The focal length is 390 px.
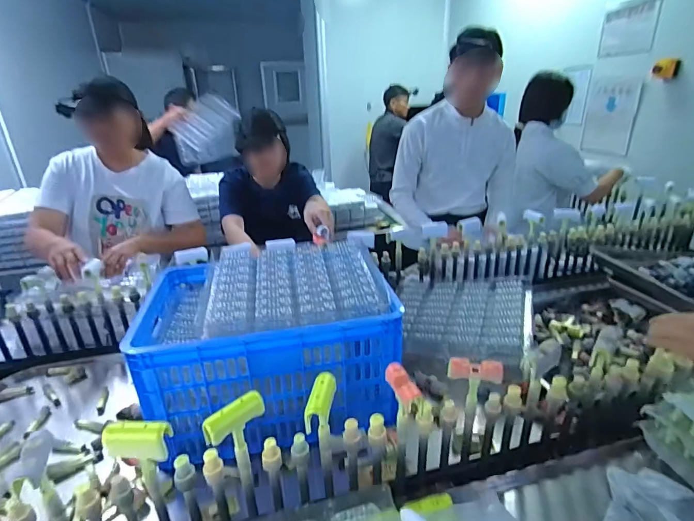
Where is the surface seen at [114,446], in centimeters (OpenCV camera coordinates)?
(-27.9, 22.2, 46.7)

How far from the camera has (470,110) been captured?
1425 millimetres

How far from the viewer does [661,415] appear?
27.37 inches

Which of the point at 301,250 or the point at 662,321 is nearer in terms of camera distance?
the point at 662,321

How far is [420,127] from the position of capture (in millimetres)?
1494

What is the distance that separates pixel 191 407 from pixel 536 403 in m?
0.592

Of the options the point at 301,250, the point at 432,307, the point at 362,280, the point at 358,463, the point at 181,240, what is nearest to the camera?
the point at 358,463

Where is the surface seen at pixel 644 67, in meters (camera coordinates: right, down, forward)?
(1.379, -0.893, 1.805)

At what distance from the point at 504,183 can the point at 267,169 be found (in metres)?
0.962

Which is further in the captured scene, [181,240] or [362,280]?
[181,240]

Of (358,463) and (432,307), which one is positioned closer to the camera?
(358,463)

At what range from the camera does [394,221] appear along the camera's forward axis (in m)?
2.194

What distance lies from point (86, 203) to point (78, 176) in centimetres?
9.4

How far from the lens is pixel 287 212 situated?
64.93 inches

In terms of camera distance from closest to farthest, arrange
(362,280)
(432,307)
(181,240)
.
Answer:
1. (362,280)
2. (432,307)
3. (181,240)

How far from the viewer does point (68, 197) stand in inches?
50.60

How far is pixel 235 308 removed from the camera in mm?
730

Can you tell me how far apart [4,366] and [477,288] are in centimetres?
123.6

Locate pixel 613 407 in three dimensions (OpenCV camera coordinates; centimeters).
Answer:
(48.0, 26.6, 70.3)

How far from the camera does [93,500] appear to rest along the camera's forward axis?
0.500 m

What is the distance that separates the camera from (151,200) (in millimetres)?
1342

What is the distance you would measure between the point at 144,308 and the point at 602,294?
1311mm

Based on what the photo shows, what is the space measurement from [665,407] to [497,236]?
2.244 ft
